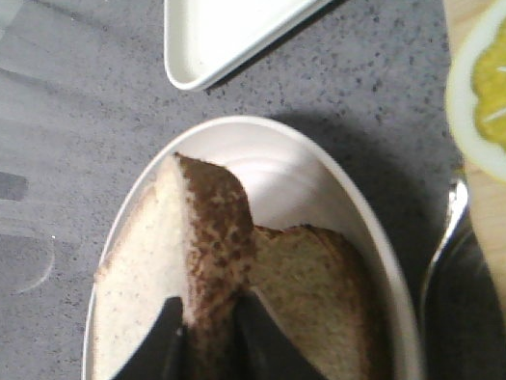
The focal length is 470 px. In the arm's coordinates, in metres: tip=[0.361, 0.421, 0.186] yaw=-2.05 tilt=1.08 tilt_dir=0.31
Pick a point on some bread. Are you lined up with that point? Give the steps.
Bread: at (143, 260)
Where the gripper would land if lowered straight down: (332, 333)
Error right in the image ~ -0.034 m
Error up in the image ~ 0.023 m
Image right, in the arm's axes = (cos(yaw), sin(yaw)) = (cos(-2.05), sin(-2.05)) = (-0.461, -0.887)
Image up, in the arm's axes = (-sin(yaw), cos(yaw)) = (0.887, -0.461)
Move = error right * image right + error up * image up = -0.034 * (-0.461, -0.887) + 0.023 * (0.887, -0.461) = (0.036, 0.020) m
New position = tip + move = (0.361, 0.421) + (0.036, 0.020) = (0.397, 0.441) m
Distance to move = sqrt(0.036**2 + 0.020**2) = 0.041 m
Lined up (within 0.02 m)? 0.041 >= 0.02, so no
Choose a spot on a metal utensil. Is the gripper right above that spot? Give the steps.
Metal utensil: at (446, 231)
Where the gripper would land if lowered straight down: (332, 333)
Error right in the image ~ 0.029 m
Error up in the image ~ 0.027 m
Image right, in the arm's axes = (cos(yaw), sin(yaw)) = (cos(-2.05), sin(-2.05)) = (-0.461, -0.887)
Image up, in the arm's axes = (-sin(yaw), cos(yaw)) = (0.887, -0.461)
Move = error right * image right + error up * image up = 0.029 * (-0.461, -0.887) + 0.027 * (0.887, -0.461) = (0.011, -0.038) m
New position = tip + move = (0.361, 0.421) + (0.011, -0.038) = (0.372, 0.383) m
Distance to move = sqrt(0.011**2 + (-0.038)**2) = 0.040 m
Lined up (within 0.02 m)? 0.040 >= 0.02, so no
